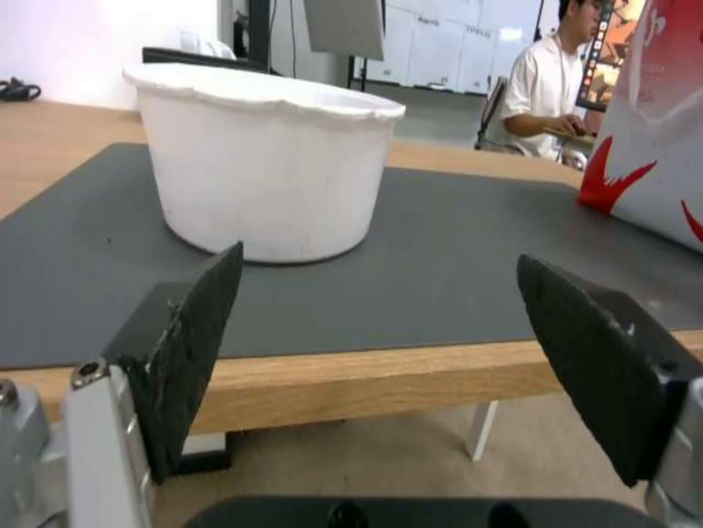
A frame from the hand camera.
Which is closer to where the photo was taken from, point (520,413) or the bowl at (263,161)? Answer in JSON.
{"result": "bowl at (263,161)"}
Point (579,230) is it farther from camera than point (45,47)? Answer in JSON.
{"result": false}
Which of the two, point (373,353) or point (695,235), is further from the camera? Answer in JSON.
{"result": "point (695,235)"}
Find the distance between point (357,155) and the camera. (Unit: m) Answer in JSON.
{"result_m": 0.290}
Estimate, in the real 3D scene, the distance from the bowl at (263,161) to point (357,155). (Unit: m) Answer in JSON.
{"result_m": 0.076}
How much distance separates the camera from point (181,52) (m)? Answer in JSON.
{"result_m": 0.633}
